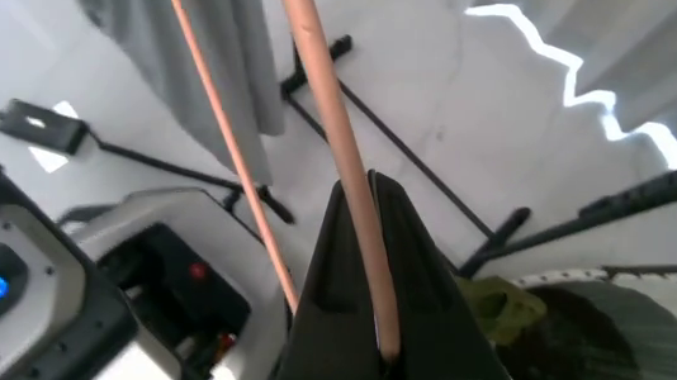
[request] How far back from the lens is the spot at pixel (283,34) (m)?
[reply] 1.270 m
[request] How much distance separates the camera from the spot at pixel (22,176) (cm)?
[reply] 108.7 cm
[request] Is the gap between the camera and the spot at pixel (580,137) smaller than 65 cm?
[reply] No
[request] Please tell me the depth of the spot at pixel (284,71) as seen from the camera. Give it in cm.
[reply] 123.6 cm
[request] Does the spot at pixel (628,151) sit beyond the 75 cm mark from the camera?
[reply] Yes
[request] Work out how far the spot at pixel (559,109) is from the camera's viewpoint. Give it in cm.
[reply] 126.8 cm
